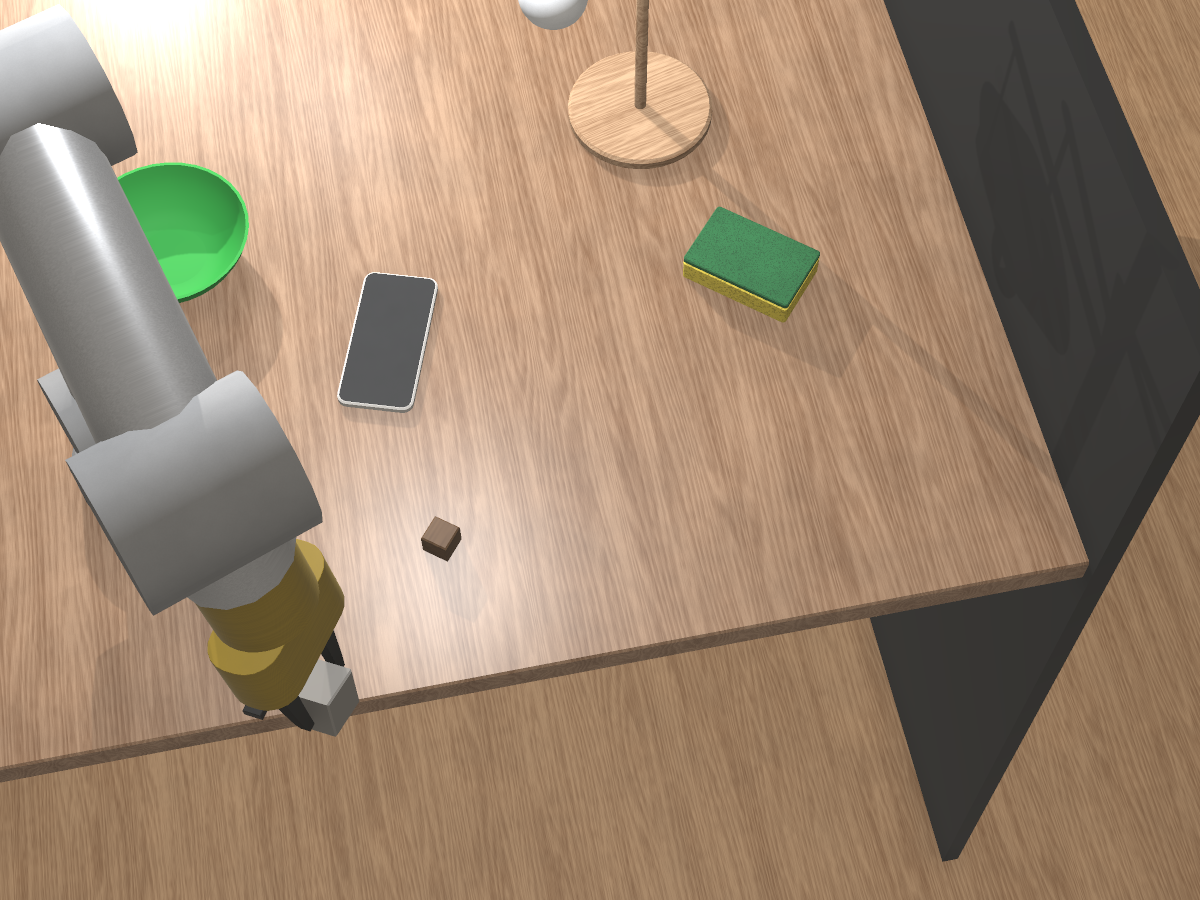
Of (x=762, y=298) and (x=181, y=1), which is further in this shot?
(x=181, y=1)

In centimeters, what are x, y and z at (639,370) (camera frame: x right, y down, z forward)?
(3.6, -7.3, 171.4)

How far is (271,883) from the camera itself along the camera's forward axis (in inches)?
91.79

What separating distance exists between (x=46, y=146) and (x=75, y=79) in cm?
4.5

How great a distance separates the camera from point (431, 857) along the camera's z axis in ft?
7.700

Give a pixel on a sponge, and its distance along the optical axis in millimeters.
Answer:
[751, 264], 1734 millimeters

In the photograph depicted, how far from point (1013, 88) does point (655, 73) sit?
0.408 m

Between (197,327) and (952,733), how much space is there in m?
1.003

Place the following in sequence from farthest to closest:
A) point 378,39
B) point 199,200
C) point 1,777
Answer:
point 378,39
point 199,200
point 1,777

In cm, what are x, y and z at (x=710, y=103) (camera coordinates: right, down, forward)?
(10.9, -34.2, 185.0)

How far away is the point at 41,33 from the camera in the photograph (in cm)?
113.9

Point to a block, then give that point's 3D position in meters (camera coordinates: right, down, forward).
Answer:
[441,538], at (-0.136, 0.076, 1.603)

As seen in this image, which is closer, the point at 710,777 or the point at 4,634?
the point at 4,634

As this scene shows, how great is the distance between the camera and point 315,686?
1297mm

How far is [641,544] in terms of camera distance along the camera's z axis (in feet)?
5.339

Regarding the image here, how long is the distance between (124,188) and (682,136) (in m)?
0.537

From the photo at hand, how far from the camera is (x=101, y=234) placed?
3.645 feet

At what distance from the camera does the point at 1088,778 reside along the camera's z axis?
7.854 ft

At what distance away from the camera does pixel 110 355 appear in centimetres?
108.5
